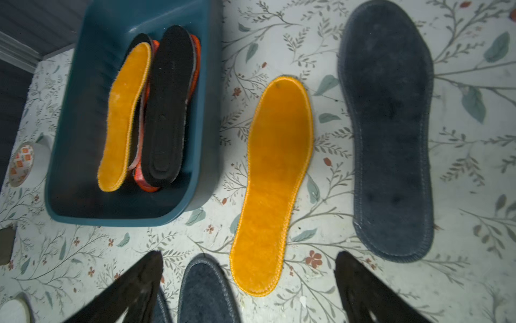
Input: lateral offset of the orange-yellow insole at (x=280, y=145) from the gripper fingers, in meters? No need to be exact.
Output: right by 0.03 meters
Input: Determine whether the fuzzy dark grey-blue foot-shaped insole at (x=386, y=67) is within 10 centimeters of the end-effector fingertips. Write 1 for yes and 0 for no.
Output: 0
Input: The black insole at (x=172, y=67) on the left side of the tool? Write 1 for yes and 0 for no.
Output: 1
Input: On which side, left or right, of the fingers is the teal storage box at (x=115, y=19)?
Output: left
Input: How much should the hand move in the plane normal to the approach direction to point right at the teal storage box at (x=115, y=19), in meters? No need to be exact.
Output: left by 0.25 meters; up by 0.15 meters
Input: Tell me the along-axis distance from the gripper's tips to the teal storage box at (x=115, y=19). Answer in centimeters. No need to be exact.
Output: 33 centimeters
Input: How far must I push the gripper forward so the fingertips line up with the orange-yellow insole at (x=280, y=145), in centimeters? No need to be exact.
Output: 14 centimeters
